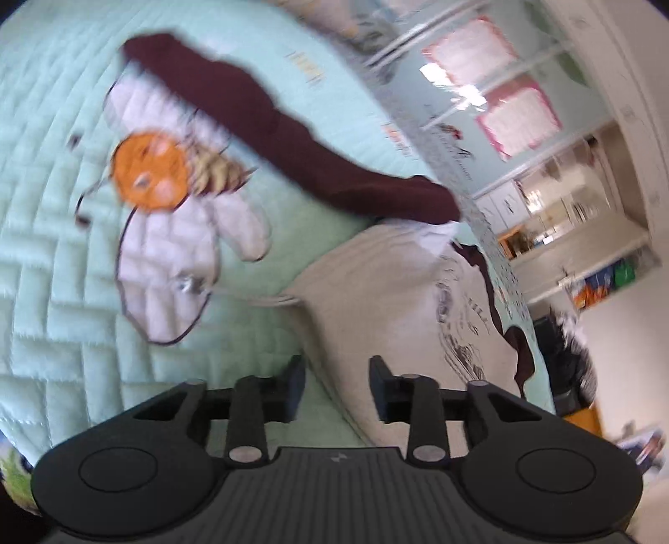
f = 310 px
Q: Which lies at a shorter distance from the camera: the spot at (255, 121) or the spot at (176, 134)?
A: the spot at (176, 134)
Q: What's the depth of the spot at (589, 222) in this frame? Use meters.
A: about 2.61 m
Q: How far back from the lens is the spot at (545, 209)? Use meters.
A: about 2.65 m
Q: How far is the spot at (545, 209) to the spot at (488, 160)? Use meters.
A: about 1.03 m
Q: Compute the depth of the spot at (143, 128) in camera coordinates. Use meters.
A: about 0.15 m
